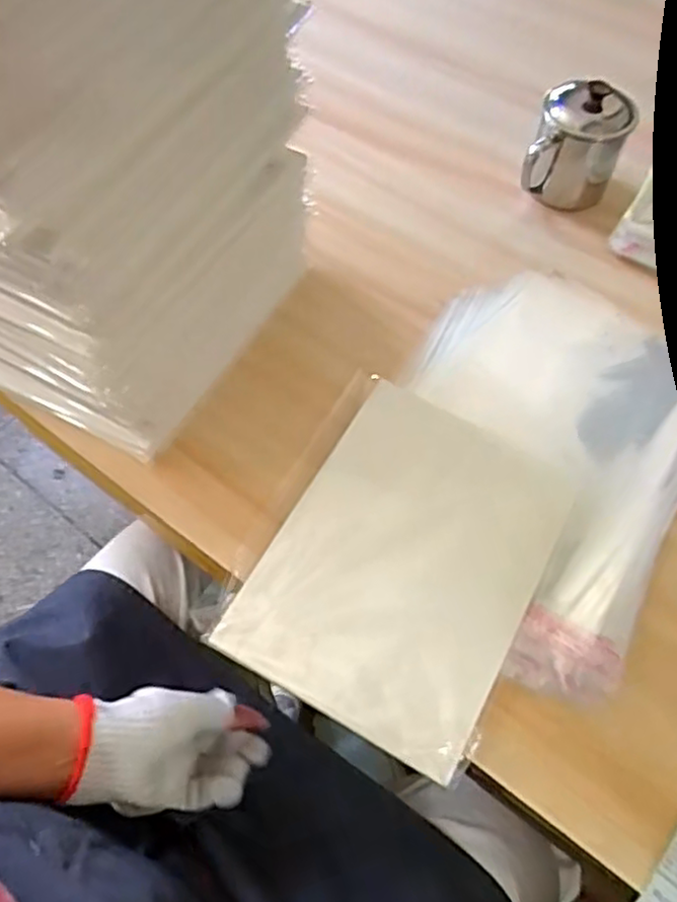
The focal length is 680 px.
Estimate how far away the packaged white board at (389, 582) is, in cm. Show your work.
Endpoints: (491, 435), (324, 714)
Physical span ≈ 24.7 cm
Apparent span = √((491 − 324)² + (714 − 435)²) = 325 px
Depth = focal length × physical span / apparent span = 680 × 24.7 / 325 = 51.7 cm
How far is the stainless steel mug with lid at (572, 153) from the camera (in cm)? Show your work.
Endpoints: (605, 81), (545, 206)
Physical span ≈ 14.3 cm
Apparent span = √((605 − 545)² + (206 − 81)²) = 139 px
Depth = focal length × physical span / apparent span = 680 × 14.3 / 139 = 70.0 cm
